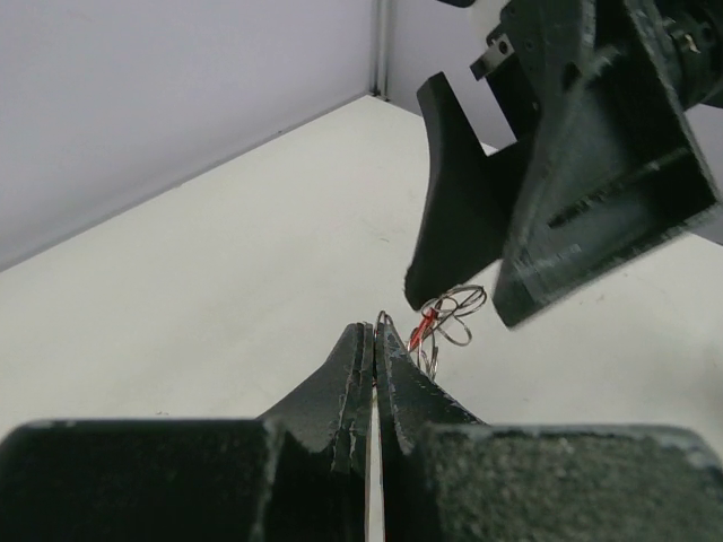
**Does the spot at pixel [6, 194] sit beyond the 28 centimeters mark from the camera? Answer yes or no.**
yes

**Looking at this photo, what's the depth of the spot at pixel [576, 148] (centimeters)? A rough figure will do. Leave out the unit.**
16

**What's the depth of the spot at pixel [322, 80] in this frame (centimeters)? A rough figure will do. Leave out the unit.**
83

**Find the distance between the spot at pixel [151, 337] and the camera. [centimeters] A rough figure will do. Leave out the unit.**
51

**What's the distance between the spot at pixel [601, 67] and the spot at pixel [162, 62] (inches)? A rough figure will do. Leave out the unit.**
24

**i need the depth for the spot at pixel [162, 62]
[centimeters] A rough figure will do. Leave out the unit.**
63

